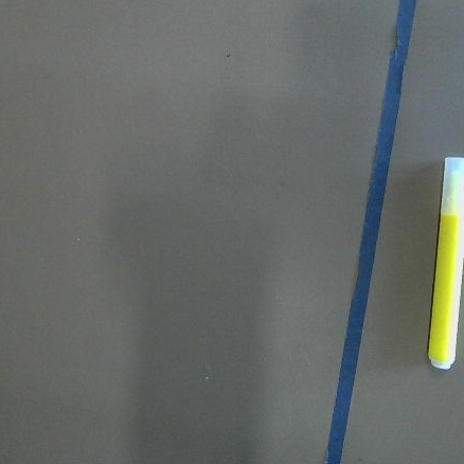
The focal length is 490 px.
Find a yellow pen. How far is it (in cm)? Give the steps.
Pixel: (457, 167)
Edges: (440, 367), (458, 157)
Size in pixels = sqrt((458 - 440)^2 + (367 - 157)^2) = 211 px
Real size ≈ 13.2 cm
Depth = focal length * real size / size in pixels = 490 * 13.2 / 211 = 30.7 cm
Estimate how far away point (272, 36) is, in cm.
32.0
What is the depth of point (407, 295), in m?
0.319
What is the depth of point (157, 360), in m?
0.341
